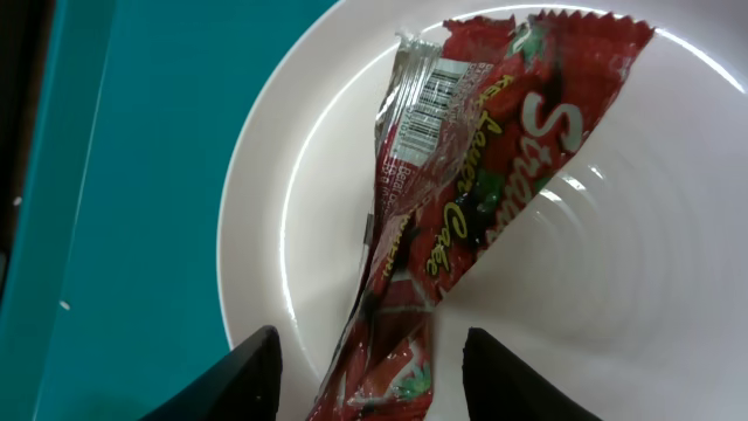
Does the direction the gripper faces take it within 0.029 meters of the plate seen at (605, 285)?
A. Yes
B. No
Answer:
B.
